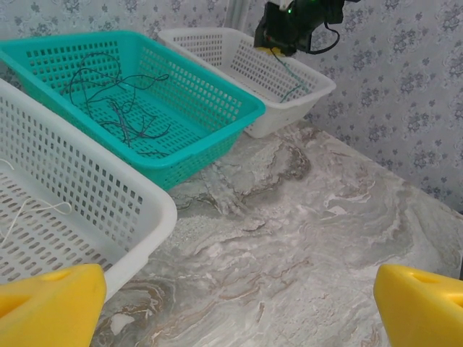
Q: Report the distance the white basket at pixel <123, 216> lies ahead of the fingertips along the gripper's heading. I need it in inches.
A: Roughly 7.1 inches.
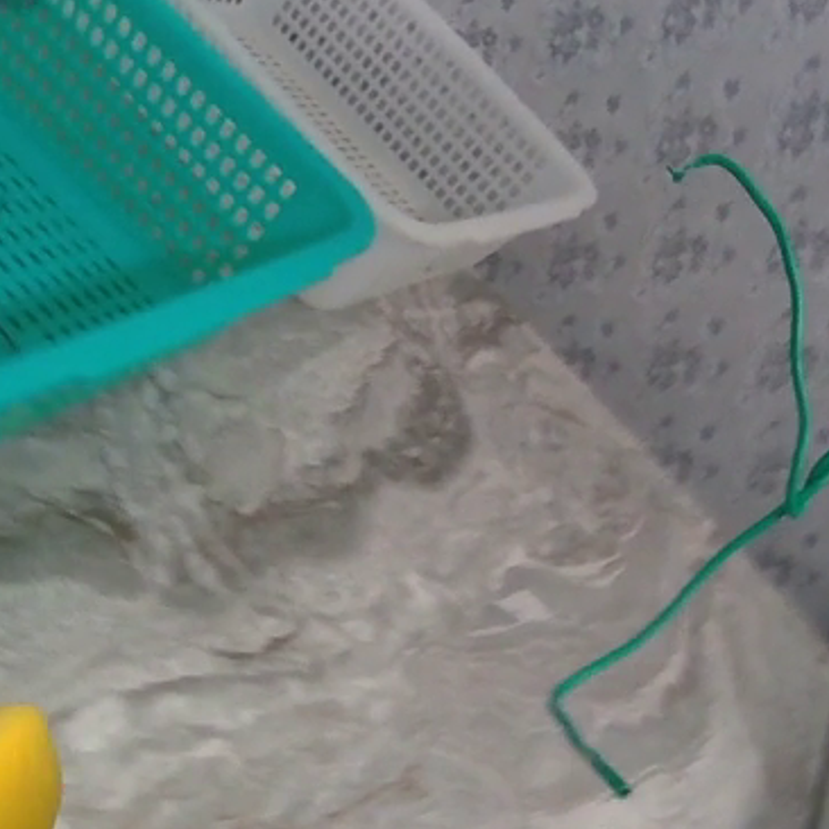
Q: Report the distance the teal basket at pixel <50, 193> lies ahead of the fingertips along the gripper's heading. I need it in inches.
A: Roughly 15.4 inches.
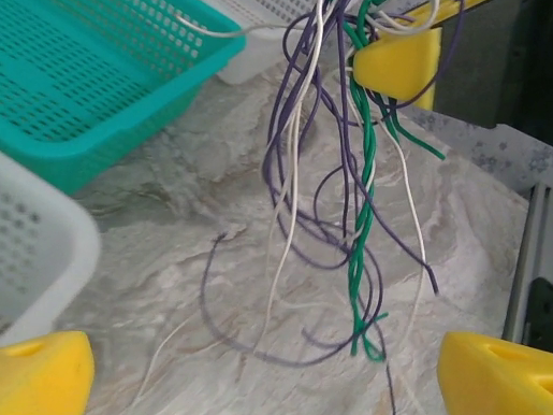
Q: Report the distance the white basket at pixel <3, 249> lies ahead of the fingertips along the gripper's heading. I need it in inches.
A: Roughly 6.3 inches.
